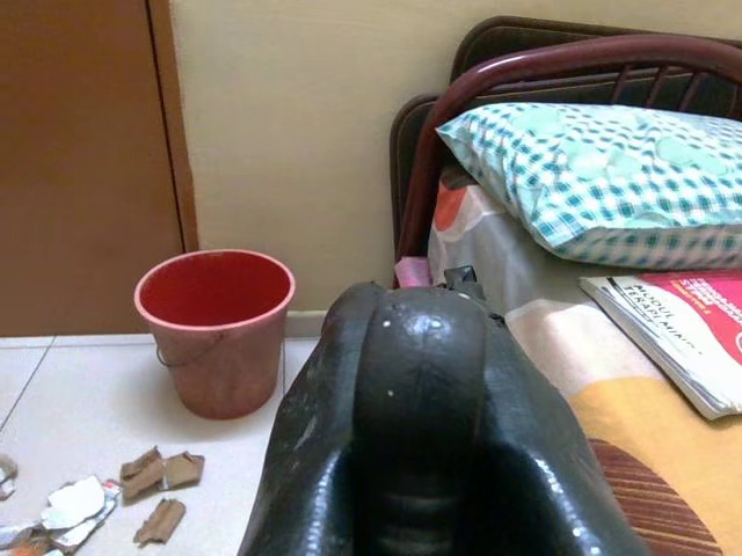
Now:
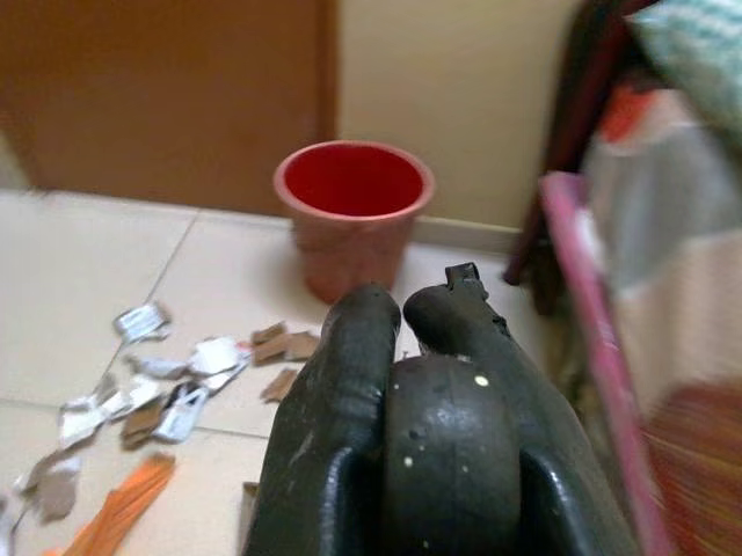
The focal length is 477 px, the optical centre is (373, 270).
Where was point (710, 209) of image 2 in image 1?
[517, 283]
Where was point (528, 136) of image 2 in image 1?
[378, 228]
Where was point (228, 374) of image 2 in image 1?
[92, 523]
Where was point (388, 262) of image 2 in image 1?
[263, 364]
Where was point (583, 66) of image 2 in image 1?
[411, 167]
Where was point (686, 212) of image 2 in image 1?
[502, 287]
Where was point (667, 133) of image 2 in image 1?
[479, 221]
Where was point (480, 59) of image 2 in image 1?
[323, 167]
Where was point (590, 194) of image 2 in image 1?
[435, 275]
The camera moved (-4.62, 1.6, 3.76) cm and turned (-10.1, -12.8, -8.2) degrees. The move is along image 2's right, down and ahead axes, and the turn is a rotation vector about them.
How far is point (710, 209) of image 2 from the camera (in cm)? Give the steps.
Same point in image 1: (517, 283)
Lens distortion: small
Without the rotation = (517, 283) rotated by (10.1, 12.8, 8.2) degrees = (648, 226)
Shift in x = 648 − 710 = -62 px
Pixels from centre = 648 − 373 = 275 px
Depth = (focal length × move right − pixels from centre × move ahead) / shift = (477 × (-4.62) − 275 × 3.76) / (-62) = (-2203.74 − 1034) / (-62) = -3237.74 / (-62) = 52.2 cm
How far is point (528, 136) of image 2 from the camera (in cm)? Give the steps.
Same point in image 1: (378, 228)
Lens distortion: small
Without the rotation = (378, 228) rotated by (10.1, 12.8, 8.2) degrees = (501, 148)
Shift in x = 501 − 528 = -27 px
Pixels from centre = 501 − 373 = 128 px
Depth = (focal length × move right − pixels from centre × move ahead) / shift = (477 × (-4.62) − 128 × 3.76) / (-27) = (-2203.74 − 481.28) / (-27) = -2685.02 / (-27) = 99.4 cm
